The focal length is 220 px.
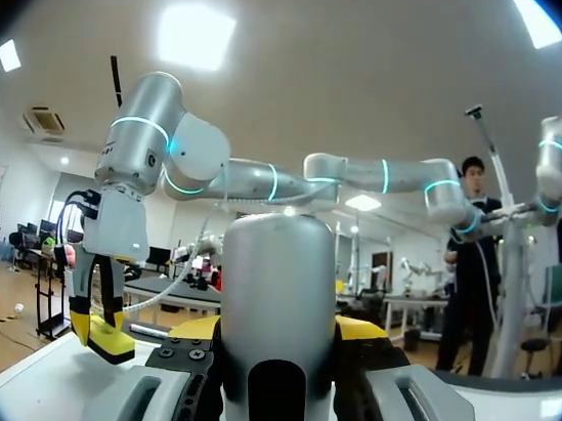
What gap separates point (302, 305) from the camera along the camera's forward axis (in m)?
0.073

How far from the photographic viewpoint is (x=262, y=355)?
0.214ft

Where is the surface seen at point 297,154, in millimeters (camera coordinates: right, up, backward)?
(235, 815, -3058)

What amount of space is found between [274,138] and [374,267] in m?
4.361

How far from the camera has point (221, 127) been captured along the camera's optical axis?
258.8cm

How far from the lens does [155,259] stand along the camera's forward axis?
12.485ft

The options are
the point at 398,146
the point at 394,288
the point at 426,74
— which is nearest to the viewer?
the point at 426,74

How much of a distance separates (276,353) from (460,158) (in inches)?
140.04

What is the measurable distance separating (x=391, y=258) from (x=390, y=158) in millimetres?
3367

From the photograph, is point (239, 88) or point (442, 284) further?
point (442, 284)

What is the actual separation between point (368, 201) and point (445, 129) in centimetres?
240.2

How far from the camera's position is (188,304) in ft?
3.736

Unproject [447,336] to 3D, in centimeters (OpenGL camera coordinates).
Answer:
(116.2, -84.2, -96.9)

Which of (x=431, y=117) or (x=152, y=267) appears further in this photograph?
(x=152, y=267)

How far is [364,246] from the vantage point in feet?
17.740

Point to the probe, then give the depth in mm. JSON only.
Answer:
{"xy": [276, 310], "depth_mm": 71}

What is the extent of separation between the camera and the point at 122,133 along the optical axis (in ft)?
0.684

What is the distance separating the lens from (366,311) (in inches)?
79.19
